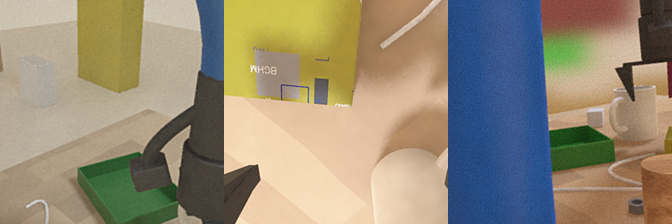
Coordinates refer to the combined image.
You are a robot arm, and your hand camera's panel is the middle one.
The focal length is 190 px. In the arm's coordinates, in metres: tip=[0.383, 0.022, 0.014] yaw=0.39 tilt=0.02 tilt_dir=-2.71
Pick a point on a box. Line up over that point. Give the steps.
Box: at (279, 49)
Where the gripper would land: (354, 123)
Error right in the picture ≈ -0.046 m
Error up in the picture ≈ 0.059 m
Picture right, in the arm's axes = (cos(yaw), sin(yaw)) = (cos(0.39), sin(0.39)) = (0.925, 0.380)
Picture up, in the arm's axes = (-sin(yaw), cos(yaw)) = (-0.380, 0.925)
Move = error right × picture right + error up × picture up = -0.046 × (0.925, 0.380) + 0.059 × (-0.380, 0.925) = (-0.065, 0.037) m
Target = tip + move = (0.383, 0.022) + (-0.065, 0.037) = (0.318, 0.059) m
Length of the move = √((-0.065)² + 0.037²) = 0.075 m
Already lined up (within 0.02 m)? 0.075 ≥ 0.02, so no
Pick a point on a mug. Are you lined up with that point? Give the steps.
Mug: at (422, 186)
Where the gripper would land: (354, 123)
Error right in the picture ≈ 0.043 m
Error up in the picture ≈ -0.022 m
Picture right, in the arm's axes = (cos(yaw), sin(yaw)) = (cos(0.39), sin(0.39)) = (0.925, 0.380)
Picture up, in the arm's axes = (-sin(yaw), cos(yaw)) = (-0.380, 0.925)
Move = error right × picture right + error up × picture up = 0.043 × (0.925, 0.380) + (-0.022) × (-0.380, 0.925) = (0.048, -0.004) m
Target = tip + move = (0.383, 0.022) + (0.048, -0.004) = (0.431, 0.018) m
Length of the move = √(0.048² + (-0.004)²) = 0.048 m
Lined up (within 0.02 m)? 0.048 ≥ 0.02, so no
